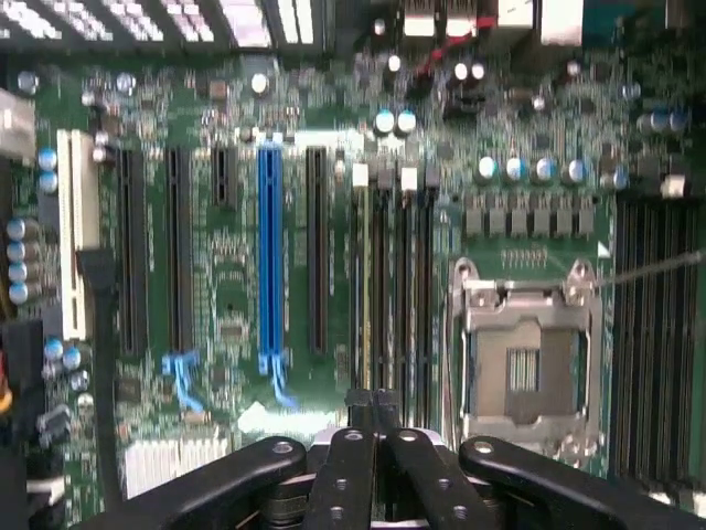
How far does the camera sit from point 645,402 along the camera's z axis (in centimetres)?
20.5

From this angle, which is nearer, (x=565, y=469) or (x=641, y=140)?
(x=565, y=469)

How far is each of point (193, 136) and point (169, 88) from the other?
23 millimetres

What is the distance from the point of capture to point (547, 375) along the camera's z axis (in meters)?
0.202

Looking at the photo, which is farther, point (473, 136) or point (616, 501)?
point (473, 136)

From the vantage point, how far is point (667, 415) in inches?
8.10

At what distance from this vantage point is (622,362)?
20.2cm

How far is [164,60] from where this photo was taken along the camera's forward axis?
191 millimetres

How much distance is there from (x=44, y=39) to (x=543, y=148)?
0.220m

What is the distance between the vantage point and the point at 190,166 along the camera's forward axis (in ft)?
0.635

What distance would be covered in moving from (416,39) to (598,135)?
0.096 metres

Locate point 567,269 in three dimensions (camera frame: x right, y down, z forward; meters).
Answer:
(0.101, 0.000, 0.202)

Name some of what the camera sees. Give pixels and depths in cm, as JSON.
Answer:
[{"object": "empty processor socket", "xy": [528, 370], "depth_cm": 20.2}]

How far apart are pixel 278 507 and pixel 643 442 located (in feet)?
0.636

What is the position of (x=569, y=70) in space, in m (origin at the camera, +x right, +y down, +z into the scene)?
(0.095, -0.087, 0.187)

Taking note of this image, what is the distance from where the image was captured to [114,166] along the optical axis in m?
0.190

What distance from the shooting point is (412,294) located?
0.651 feet
